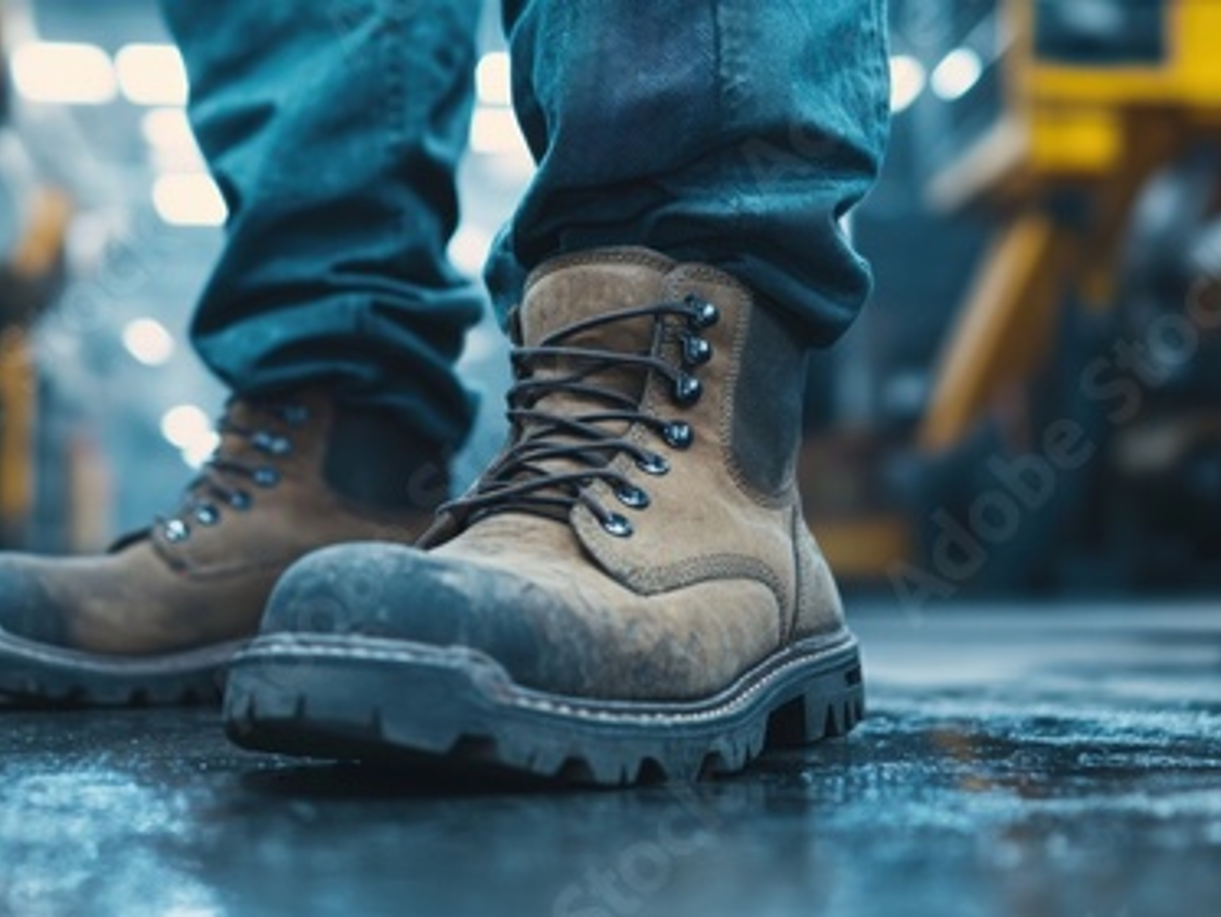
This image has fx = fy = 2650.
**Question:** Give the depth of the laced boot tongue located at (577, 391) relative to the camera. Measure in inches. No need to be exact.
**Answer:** 46 in.

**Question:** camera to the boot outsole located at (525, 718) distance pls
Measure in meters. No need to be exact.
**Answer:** 1.03 m.

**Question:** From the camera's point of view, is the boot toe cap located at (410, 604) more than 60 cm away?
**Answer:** Yes.

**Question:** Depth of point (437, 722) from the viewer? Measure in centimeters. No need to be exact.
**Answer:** 102 cm.

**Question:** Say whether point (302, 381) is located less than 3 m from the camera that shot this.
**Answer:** Yes.

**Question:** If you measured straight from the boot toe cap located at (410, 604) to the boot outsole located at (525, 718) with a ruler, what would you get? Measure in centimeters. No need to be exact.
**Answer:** 6 cm.

